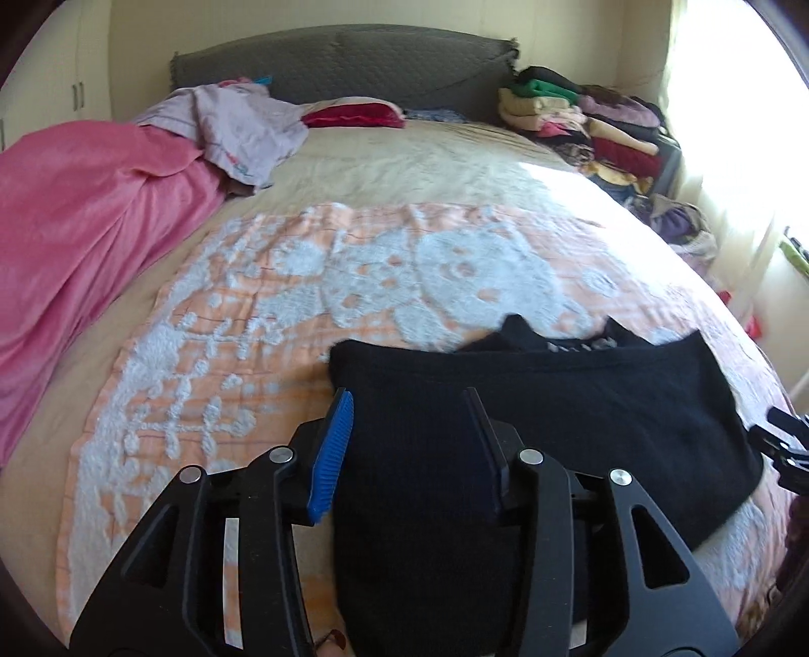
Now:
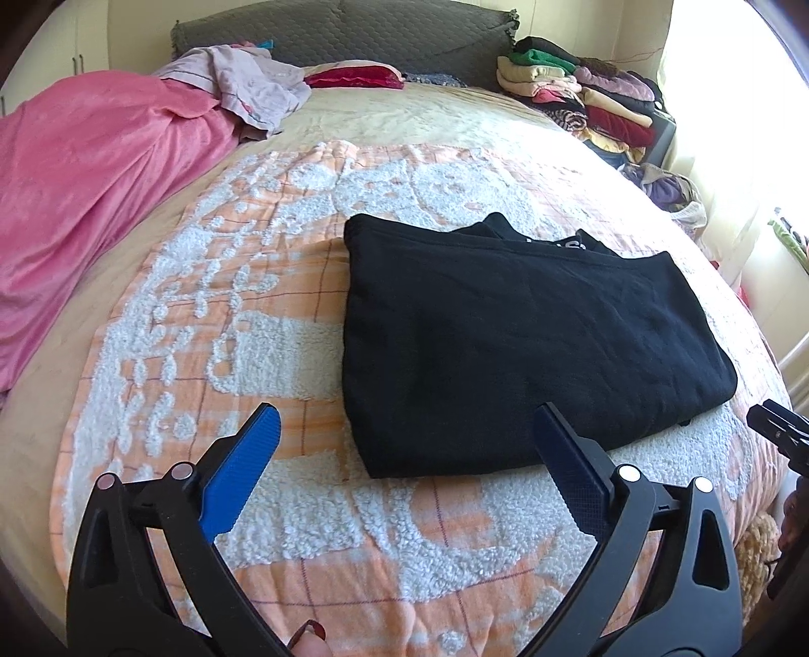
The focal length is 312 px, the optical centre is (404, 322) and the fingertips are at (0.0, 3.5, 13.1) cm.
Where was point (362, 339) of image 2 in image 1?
[353, 529]
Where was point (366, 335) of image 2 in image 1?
[357, 525]
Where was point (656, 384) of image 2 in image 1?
[681, 521]
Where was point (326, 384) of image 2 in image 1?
[314, 559]
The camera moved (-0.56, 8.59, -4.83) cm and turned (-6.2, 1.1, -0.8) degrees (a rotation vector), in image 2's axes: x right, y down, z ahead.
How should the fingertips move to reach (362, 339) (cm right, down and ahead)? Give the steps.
Same point in image 1: (353, 529)
Lens distortion: too large to triangulate
Estimated depth ≈ 20.3 cm
Right of the camera = (x - centre x) · depth / focal length = (362 - 404) · 20.3 / 312 = -2.7 cm
Down from the camera = (y - centre y) · depth / focal length = (339 - 322) · 20.3 / 312 = 1.1 cm
Offset = (right, down, depth) - fingertips = (-2.7, 1.1, 20.3) - (0.0, 3.5, 13.1) = (-2.7, -2.4, 7.2) cm
Would closing now pinch that exact spot? no
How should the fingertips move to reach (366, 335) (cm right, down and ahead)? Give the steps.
Same point in image 1: (357, 525)
Lens distortion: too large to triangulate
Estimated depth ≈ 20.5 cm
Right of the camera = (x - centre x) · depth / focal length = (366 - 404) · 20.5 / 312 = -2.5 cm
Down from the camera = (y - centre y) · depth / focal length = (335 - 322) · 20.5 / 312 = 0.9 cm
Offset = (right, down, depth) - fingertips = (-2.5, 0.9, 20.5) - (0.0, 3.5, 13.1) = (-2.5, -2.6, 7.4) cm
Would closing now pinch that exact spot? no
